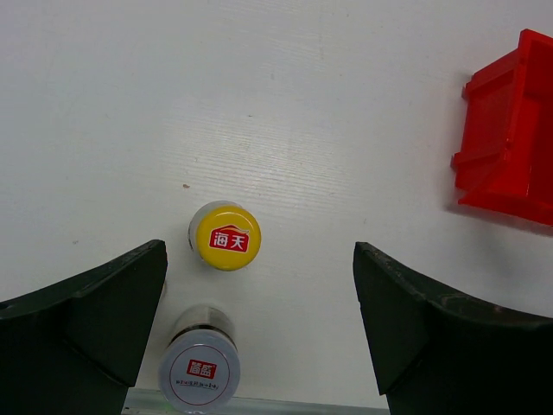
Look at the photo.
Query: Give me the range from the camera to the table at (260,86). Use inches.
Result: 14.4in.
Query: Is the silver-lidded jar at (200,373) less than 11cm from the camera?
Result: Nope.
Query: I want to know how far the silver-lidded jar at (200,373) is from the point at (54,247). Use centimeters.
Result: 19.2cm.
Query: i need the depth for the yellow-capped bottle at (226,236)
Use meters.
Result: 0.167m.
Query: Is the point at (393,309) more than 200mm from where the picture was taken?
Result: Nope.
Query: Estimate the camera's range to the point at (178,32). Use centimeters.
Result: 35.5cm.
